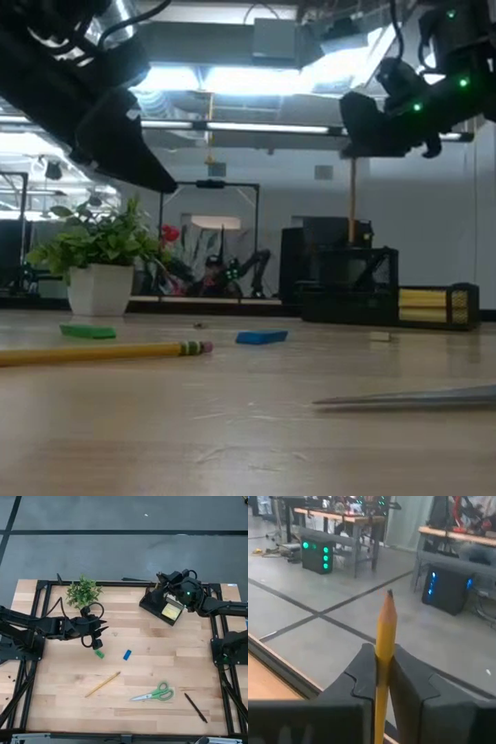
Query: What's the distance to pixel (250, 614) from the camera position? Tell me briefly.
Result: It's about 7 ft away.
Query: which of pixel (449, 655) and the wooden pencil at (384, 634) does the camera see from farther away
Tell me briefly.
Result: My answer is pixel (449, 655).
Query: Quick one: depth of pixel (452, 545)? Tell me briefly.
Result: Somewhere near 10 ft.
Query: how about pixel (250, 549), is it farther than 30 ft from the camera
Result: Nope.
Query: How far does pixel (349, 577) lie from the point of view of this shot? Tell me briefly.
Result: Somewhere near 11 ft.
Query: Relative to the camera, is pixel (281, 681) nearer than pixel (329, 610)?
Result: Yep.
